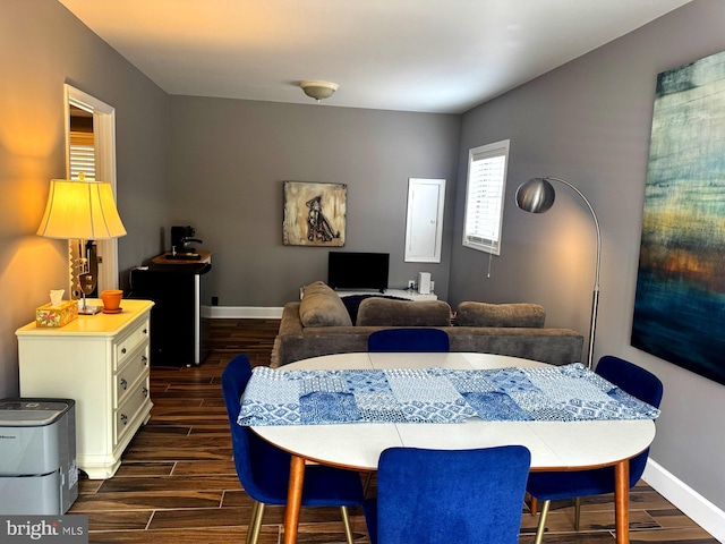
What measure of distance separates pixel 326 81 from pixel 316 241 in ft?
6.78

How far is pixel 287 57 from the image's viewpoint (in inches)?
161

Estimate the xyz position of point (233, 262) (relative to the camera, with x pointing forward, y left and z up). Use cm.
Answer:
(632, 154, 12)

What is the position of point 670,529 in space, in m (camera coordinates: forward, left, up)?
(2.49, -1.46, -1.22)

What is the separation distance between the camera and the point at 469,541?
1.45m

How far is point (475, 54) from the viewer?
12.4 ft

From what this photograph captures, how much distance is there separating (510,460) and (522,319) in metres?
2.19

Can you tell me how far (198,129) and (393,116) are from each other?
2273mm

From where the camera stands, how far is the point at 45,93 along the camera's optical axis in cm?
290

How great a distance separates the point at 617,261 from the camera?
3.22m

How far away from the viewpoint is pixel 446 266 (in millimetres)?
6668

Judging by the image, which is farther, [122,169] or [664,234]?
[122,169]

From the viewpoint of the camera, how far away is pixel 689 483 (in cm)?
266

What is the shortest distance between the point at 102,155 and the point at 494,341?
319cm

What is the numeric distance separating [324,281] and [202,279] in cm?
212

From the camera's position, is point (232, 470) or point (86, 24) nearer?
point (232, 470)

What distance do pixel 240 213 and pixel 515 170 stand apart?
10.5 ft

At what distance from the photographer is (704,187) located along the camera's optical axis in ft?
8.24

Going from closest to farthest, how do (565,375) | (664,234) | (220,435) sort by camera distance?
(565,375), (664,234), (220,435)

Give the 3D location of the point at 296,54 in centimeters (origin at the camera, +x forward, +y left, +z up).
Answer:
(400, 50, 165)

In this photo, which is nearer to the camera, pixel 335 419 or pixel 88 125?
pixel 335 419

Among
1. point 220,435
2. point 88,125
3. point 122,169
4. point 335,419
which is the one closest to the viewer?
point 335,419

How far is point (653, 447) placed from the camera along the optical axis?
116 inches
